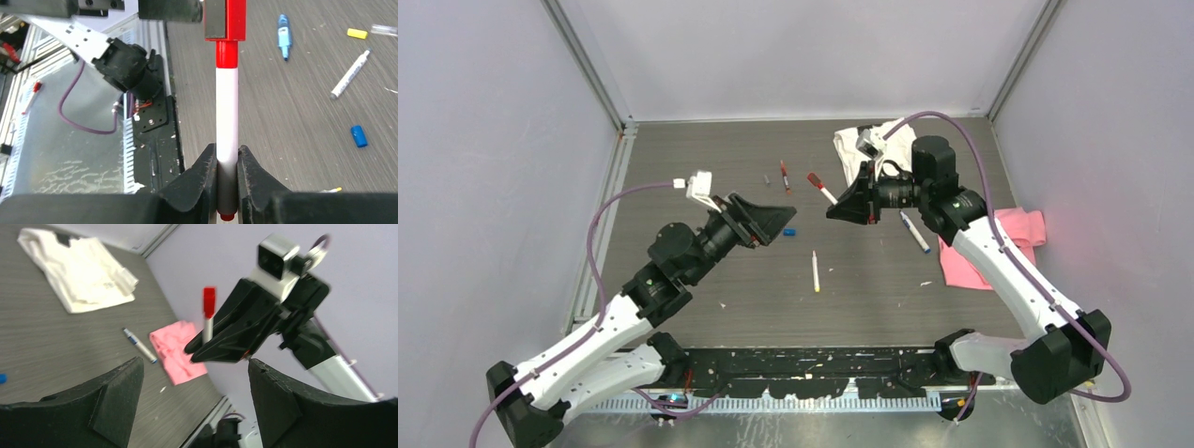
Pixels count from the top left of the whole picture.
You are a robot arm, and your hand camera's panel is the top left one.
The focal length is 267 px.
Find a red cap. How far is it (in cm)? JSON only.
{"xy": [225, 6], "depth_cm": 9.4}
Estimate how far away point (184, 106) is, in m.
0.56
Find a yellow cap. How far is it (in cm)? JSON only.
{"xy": [357, 33], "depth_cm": 47.0}
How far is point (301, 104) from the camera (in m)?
0.46
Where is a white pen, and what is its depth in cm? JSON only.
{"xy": [227, 121], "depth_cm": 10.8}
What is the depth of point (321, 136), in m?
0.42
